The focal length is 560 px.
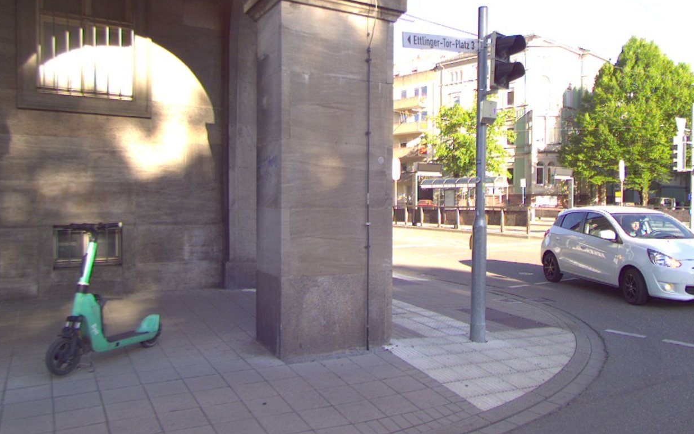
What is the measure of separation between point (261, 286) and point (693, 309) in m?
6.38

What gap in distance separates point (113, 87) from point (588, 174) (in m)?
46.7

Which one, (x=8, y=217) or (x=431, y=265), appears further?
(x=431, y=265)

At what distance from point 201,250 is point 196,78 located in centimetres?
237

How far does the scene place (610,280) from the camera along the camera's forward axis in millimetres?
9276

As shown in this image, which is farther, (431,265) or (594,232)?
(431,265)

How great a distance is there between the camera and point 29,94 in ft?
23.1

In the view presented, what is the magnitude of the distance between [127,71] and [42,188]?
190 centimetres

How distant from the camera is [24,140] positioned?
706 centimetres

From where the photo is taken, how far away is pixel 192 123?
8.02 meters

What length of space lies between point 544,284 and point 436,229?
15.7m

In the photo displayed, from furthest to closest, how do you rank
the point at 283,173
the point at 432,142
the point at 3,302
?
1. the point at 432,142
2. the point at 3,302
3. the point at 283,173

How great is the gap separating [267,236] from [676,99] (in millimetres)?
50406

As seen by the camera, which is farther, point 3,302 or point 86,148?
point 86,148

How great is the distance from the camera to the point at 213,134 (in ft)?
26.8

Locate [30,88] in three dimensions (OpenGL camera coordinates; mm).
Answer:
(-3923, 1537, -7033)

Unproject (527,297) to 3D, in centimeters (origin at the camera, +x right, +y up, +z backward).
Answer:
(289, -125, -884)

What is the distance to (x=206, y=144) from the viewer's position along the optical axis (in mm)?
8125

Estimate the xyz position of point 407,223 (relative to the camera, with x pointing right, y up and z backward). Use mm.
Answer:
(3178, -339, -28757)

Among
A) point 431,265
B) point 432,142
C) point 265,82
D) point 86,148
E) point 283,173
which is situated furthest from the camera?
point 432,142

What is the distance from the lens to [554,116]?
182 feet

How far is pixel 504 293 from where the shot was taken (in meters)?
9.33

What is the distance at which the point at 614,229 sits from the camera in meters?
9.11
